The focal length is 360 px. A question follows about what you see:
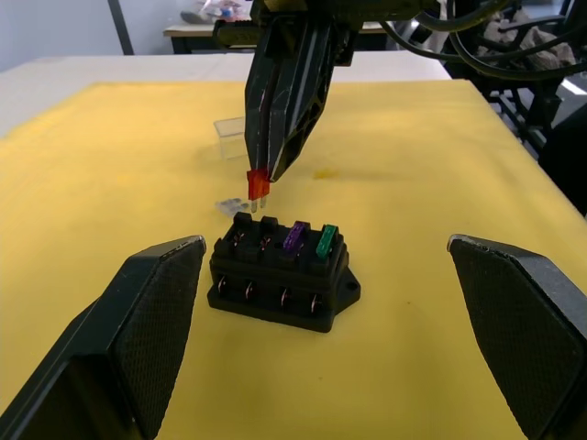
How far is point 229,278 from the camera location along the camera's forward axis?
18.4 centimetres

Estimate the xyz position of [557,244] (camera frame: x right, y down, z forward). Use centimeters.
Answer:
(15.7, 1.5, 21.1)

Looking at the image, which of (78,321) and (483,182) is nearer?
(78,321)

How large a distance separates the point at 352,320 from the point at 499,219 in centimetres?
12.8

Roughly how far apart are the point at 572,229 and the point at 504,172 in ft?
0.24

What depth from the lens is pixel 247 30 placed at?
0.594 feet

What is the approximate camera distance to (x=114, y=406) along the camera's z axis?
61 mm

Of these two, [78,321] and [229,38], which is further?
[229,38]

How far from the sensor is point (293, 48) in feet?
0.53

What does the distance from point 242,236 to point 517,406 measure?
0.467ft

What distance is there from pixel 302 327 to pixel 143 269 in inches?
4.54

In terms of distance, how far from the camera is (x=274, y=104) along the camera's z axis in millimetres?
153

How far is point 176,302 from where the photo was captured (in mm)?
82

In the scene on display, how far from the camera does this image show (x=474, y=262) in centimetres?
9.1

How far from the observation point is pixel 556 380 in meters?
0.06

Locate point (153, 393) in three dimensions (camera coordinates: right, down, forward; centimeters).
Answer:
(-2.7, 3.4, 6.8)

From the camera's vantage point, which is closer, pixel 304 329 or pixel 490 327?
pixel 490 327

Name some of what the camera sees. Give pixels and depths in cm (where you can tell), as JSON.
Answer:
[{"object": "red fuse", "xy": [258, 182], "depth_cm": 15.8}, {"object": "clear cover", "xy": [229, 135]}, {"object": "green fuse", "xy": [326, 241], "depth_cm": 17.1}, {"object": "purple fuse", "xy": [292, 236], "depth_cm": 17.8}, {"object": "fuse box", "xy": [279, 280], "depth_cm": 17.4}]
